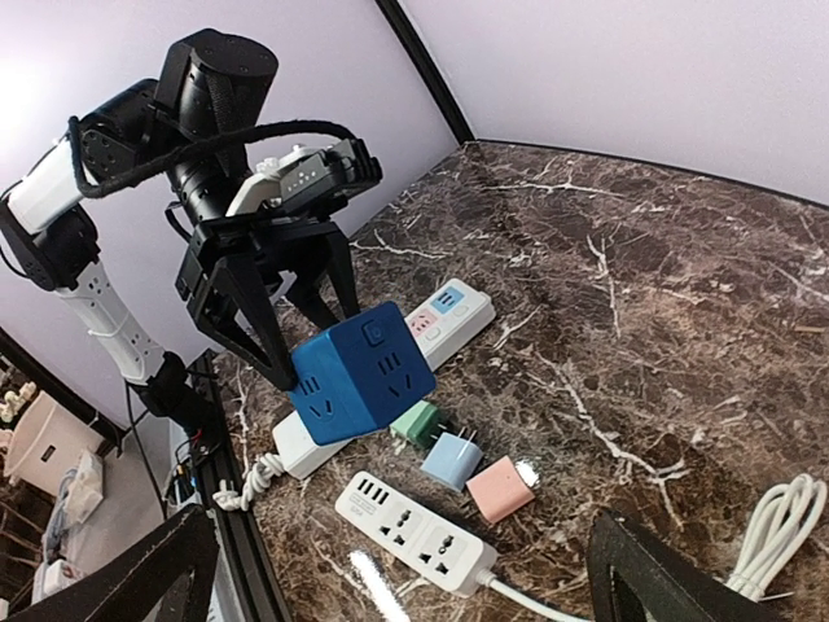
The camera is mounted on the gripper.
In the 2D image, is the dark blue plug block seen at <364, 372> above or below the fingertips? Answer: Above
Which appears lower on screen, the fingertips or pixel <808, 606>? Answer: Pixel <808, 606>
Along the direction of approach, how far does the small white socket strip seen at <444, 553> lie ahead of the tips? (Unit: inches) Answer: Roughly 5.4 in
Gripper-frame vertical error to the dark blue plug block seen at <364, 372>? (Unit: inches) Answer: 1.5 in down
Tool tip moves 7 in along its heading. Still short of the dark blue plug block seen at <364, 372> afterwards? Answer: No
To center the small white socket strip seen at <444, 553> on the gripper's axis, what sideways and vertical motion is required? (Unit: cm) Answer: 3.2 cm right; 21.8 cm down
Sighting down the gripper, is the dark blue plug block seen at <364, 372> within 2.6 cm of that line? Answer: No
